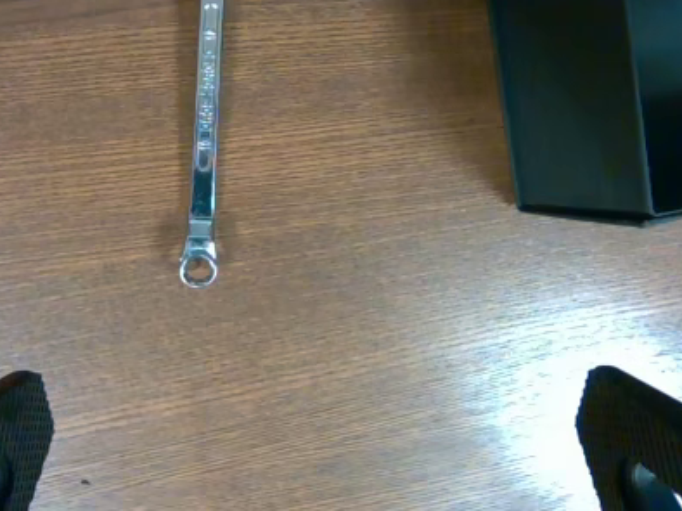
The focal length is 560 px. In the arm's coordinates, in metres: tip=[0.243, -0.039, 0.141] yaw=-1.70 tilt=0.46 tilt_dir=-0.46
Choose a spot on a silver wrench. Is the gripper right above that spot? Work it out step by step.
Silver wrench: at (203, 262)
Where the gripper would land: (260, 268)
Offset right in the image ≈ -0.025 m
Offset up in the image ≈ 0.003 m
Image right, in the arm's axes = (cos(yaw), sin(yaw)) = (cos(-1.70), sin(-1.70)) = (-0.129, -0.992)
Image up, in the arm's axes = (-sin(yaw), cos(yaw)) = (0.992, -0.129)
Move = offset right * image right + offset up * image up = -0.025 * (-0.129, -0.992) + 0.003 * (0.992, -0.129) = (0.006, 0.024) m
Goal = tip + move = (0.243, -0.039) + (0.006, 0.024) = (0.249, -0.015) m
Length of the move = sqrt(0.006^2 + 0.024^2) = 0.025 m
Lined up (within 0.02 m)? 0.025 >= 0.02, so no
